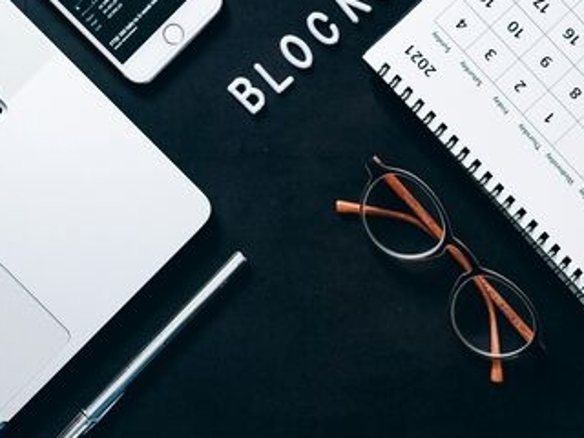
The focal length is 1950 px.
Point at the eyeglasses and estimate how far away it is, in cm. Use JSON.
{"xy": [429, 238], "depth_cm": 104.1}
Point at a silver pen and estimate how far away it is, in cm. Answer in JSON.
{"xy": [141, 360], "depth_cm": 103.5}
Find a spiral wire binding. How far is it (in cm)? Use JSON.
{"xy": [493, 190], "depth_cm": 103.0}
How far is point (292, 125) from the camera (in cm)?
103.9
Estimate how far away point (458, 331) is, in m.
1.039
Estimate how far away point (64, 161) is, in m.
1.011
